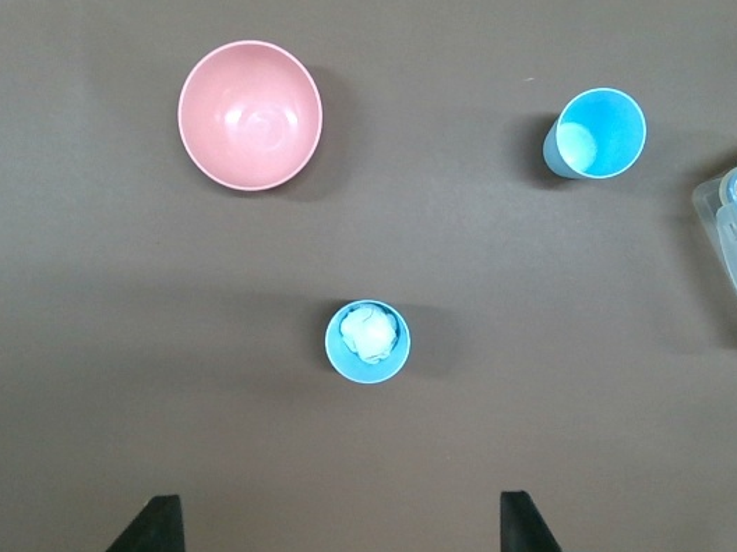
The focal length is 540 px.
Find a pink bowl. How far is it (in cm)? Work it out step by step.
Position in the image: (250, 115)
Opposite edges: (249, 41), (249, 190)
Span in the image = 190 - 41 = 149 px
Actual span ≈ 13.5 cm
Distance = focal length · actual span / span in the image = 540 · 13.5 / 149 = 48.9 cm
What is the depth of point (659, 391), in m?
0.561
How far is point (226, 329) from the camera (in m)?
0.570
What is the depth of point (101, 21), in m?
0.540
